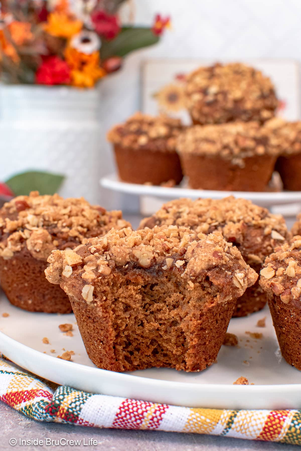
**Question:** Depth reading at the streusel topping seen at [153, 259] (m)? Number only.
**Answer:** 0.299

**Question:** Depth-wise, which is further back, the orange flower seen at [84, 67] or the muffin seen at [153, 296]?
**Answer:** orange flower

**Question:** Could you tell me how long the streusel topping seen at [153, 259] is in the real world (m)? Number only.
**Answer:** 0.084

